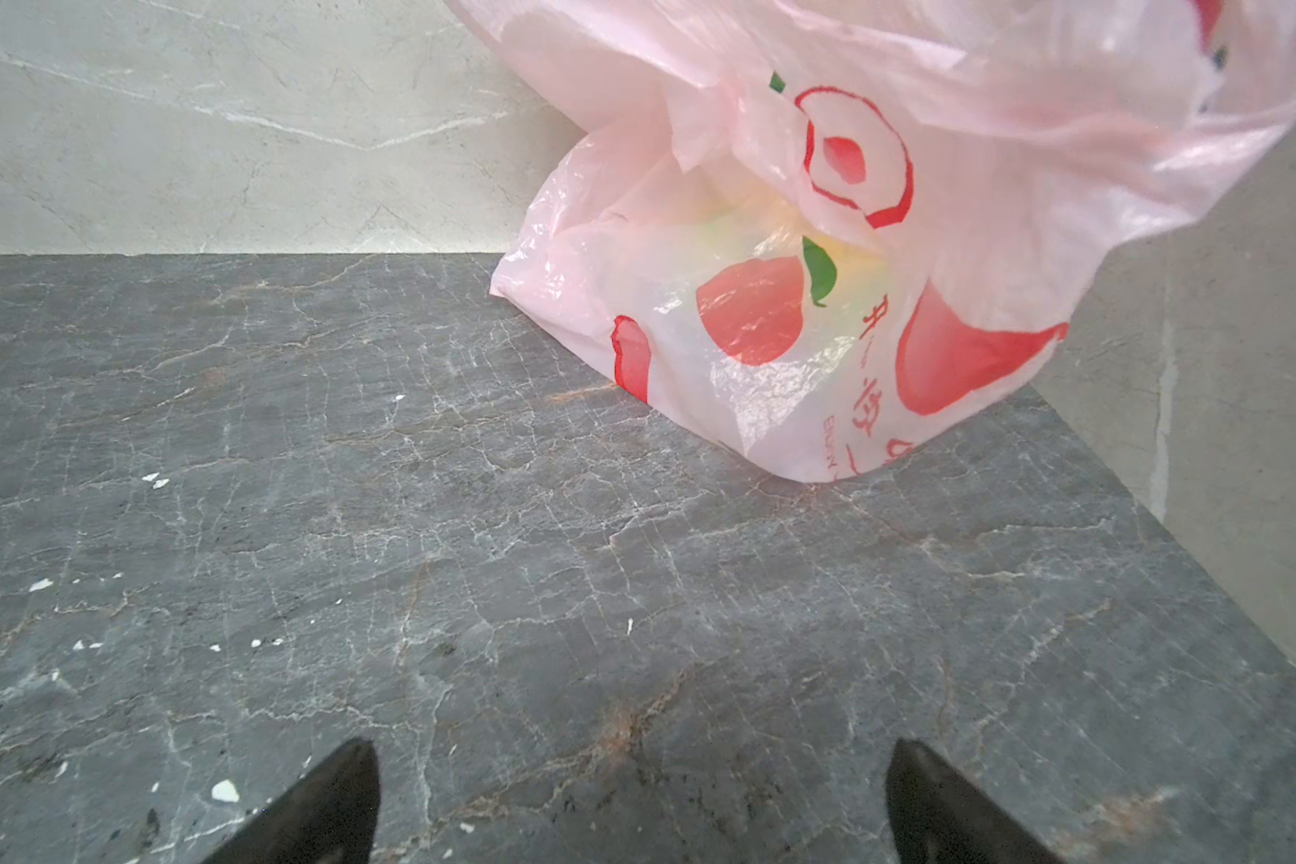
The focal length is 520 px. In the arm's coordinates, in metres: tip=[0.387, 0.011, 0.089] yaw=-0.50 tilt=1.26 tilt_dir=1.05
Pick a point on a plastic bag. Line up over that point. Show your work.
Plastic bag: at (771, 322)
Spot straight below the gripper: (620, 862)
Gap right in the picture ≈ 0.061 m
Gap up in the picture ≈ 0.171 m
Picture right, in the arm's axes = (cos(yaw), sin(yaw)) = (cos(-0.50), sin(-0.50)) = (0.878, -0.479)
Picture up, in the arm's axes = (-sin(yaw), cos(yaw)) = (0.479, 0.878)
Move = gap right · picture right + gap up · picture up = 0.061 · (0.878, -0.479) + 0.171 · (0.479, 0.878) = (0.135, 0.121) m
Target = tip + move = (0.387, 0.011) + (0.135, 0.121) = (0.522, 0.132) m
Length of the move = √(0.135² + 0.121²) = 0.181 m
Lined up to begin with (within 0.02 m)? 0.181 ≥ 0.02, so no
